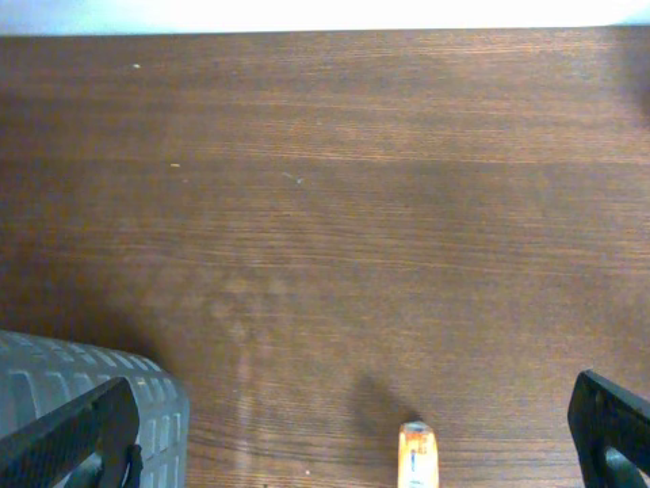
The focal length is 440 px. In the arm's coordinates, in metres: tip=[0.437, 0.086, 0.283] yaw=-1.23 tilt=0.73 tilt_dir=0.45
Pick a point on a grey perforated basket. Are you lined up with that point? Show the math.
Grey perforated basket: at (4, 374)
Spot straight below the gripper: (383, 375)
Offset right in the picture ~ -0.150 m
Offset up in the picture ~ 0.001 m
Picture right, in the arm's axes = (cos(yaw), sin(yaw)) = (cos(-1.23), sin(-1.23)) = (0.334, -0.942)
Picture up, in the arm's axes = (-sin(yaw), cos(yaw)) = (0.942, 0.334)
Move = offset right * picture right + offset up * picture up = -0.150 * (0.334, -0.942) + 0.001 * (0.942, 0.334) = (-0.049, 0.142) m
New position = tip + move = (0.437, 0.086) + (-0.049, 0.142) = (0.388, 0.228) m
Length of the move = sqrt((-0.049)**2 + 0.142**2) = 0.150 m
Lined up (within 0.02 m)? 0.150 >= 0.02, so no
